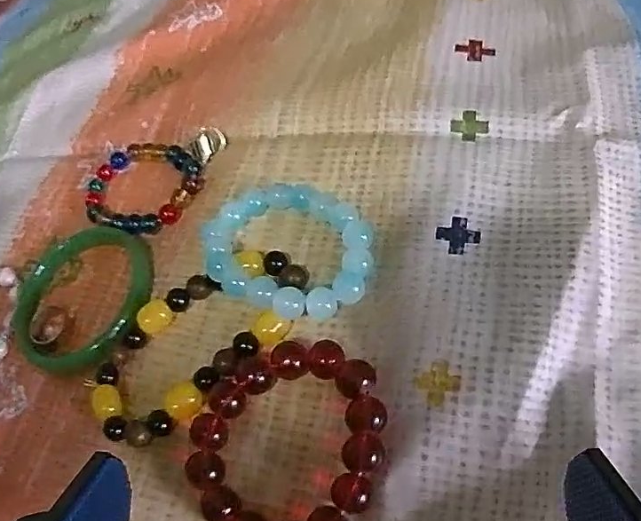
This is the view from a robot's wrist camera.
- what depth is pixel (338, 96) at
- Depth: 254 millimeters.
- Relative to the camera, is pixel (193, 13) farther off than pixel (522, 124)?
- yes
- Does the camera see pixel (322, 421) at a greater distance than pixel (503, 200)?
- no
- depth from camera for pixel (567, 203)
- It's 191 millimeters away.
- For this image, is pixel (114, 426) less than 100 millimeters away from the camera?
- no
- Distance between pixel (338, 96) and pixel (567, 203) please
- approx 120 millimeters
